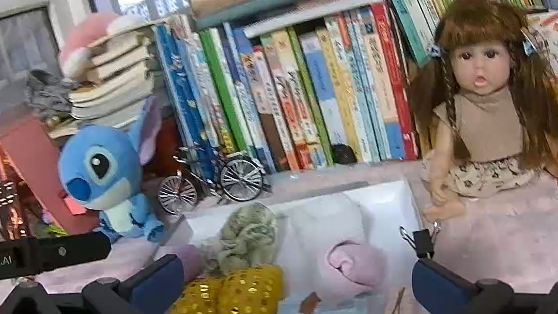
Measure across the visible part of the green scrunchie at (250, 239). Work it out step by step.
Physical size ≈ 8.0 cm
Edge pixels: (205, 246), (277, 228)
Size in the image = sqrt((277 - 205)^2 + (246 - 228)^2) = 74 px
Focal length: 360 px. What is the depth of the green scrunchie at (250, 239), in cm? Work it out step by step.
Depth = focal length * physical size / size in the image = 360 * 8.0 / 74 = 38.9 cm
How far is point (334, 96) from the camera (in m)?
0.540
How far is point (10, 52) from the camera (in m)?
0.597
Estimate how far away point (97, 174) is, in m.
0.444
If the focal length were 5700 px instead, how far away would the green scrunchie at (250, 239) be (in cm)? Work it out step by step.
Depth = focal length * physical size / size in the image = 5700 * 8.0 / 74 = 616.2 cm
